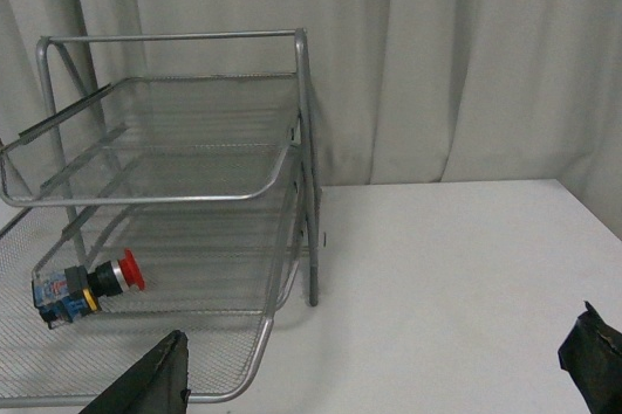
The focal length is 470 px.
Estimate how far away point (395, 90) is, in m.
0.646
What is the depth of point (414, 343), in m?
0.453
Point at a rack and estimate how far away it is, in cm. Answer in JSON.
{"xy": [138, 145], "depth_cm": 65.8}
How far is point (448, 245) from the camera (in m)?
0.600
